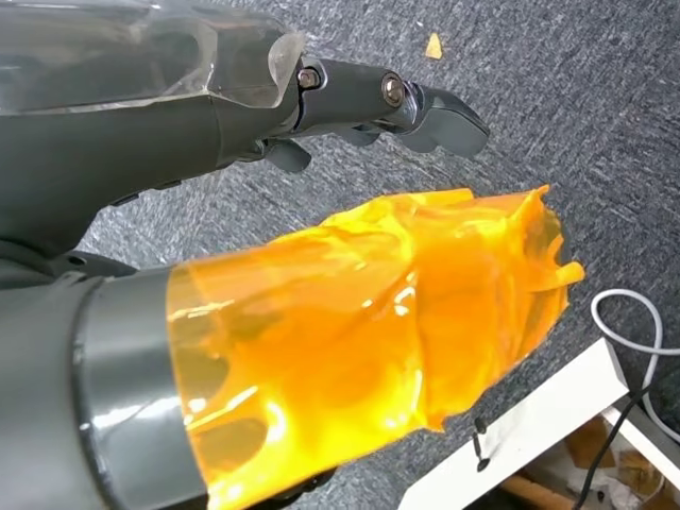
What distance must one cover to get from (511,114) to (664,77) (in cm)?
17.6

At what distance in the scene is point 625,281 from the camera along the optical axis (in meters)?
0.563

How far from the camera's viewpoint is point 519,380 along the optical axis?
63.9 cm

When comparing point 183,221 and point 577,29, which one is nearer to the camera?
point 577,29

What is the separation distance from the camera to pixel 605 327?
57.6cm

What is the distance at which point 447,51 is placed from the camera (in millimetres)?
637

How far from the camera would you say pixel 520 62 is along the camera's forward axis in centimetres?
59.5

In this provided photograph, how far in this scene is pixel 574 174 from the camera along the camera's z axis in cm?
57.8

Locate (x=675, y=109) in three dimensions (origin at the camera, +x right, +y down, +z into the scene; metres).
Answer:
(0.397, -0.172, 0.523)

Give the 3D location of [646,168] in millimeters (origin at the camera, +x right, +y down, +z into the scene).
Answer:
(374, -106, 541)

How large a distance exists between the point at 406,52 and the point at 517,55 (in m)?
0.157

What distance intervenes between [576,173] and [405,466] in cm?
51.9

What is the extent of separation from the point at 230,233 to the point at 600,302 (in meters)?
0.603

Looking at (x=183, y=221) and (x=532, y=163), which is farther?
(x=183, y=221)

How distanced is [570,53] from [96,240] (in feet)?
3.056

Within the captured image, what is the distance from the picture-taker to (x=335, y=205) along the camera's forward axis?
0.740m

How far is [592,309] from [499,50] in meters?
0.364

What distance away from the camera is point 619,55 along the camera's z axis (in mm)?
542

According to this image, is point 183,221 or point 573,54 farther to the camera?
point 183,221

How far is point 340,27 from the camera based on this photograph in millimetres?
704

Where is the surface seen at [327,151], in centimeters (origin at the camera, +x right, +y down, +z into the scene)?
(-1.8, -16.5, 73.8)
